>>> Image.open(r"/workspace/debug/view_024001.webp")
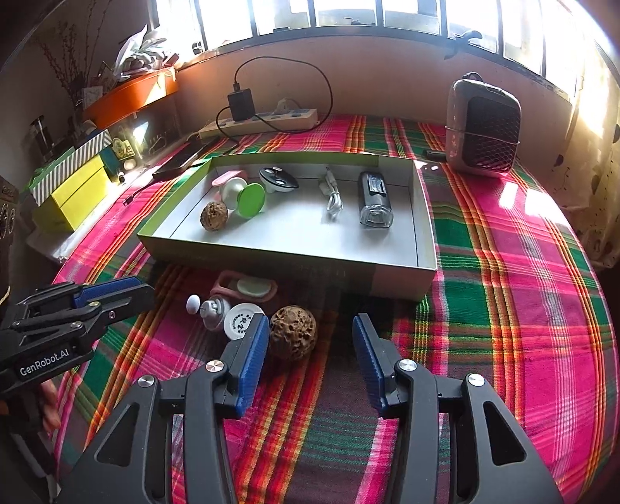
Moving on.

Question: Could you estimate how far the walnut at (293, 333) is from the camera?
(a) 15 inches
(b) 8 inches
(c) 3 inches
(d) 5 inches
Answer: d

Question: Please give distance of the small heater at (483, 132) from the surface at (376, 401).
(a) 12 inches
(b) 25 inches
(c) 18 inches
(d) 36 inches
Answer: a

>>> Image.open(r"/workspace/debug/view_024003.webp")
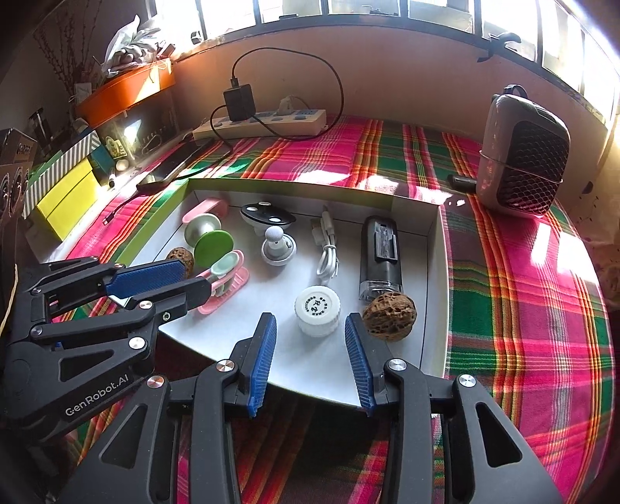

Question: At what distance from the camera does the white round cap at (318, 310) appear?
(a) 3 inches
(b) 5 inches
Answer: b

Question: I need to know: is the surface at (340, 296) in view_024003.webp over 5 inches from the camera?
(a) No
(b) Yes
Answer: b

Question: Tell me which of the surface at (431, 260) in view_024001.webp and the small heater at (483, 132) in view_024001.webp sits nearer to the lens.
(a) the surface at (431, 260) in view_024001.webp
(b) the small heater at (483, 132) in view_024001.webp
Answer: a

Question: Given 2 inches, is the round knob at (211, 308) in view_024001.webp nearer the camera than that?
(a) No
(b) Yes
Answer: a

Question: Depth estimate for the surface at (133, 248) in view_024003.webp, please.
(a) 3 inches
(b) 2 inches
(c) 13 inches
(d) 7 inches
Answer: d

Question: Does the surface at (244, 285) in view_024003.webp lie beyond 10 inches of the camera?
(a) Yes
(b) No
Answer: b

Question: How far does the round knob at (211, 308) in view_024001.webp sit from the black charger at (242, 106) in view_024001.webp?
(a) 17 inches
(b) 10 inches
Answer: a

